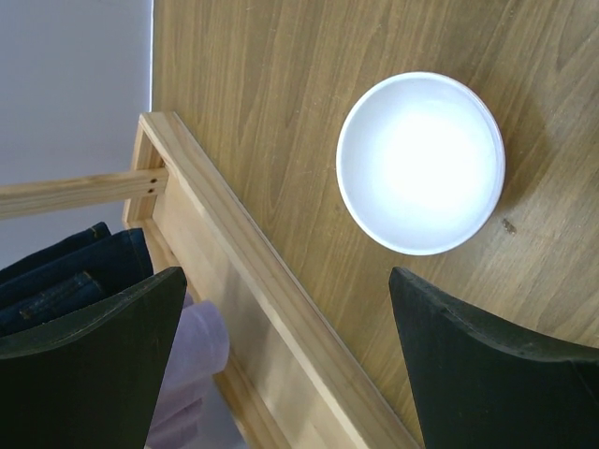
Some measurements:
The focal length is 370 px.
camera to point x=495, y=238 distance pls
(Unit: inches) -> 10.4 inches.
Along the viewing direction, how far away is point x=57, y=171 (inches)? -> 22.0 inches.
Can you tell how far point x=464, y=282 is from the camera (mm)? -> 288 millimetres.
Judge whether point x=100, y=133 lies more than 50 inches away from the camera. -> No.
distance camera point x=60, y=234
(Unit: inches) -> 23.7 inches.
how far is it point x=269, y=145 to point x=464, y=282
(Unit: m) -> 0.248 metres.
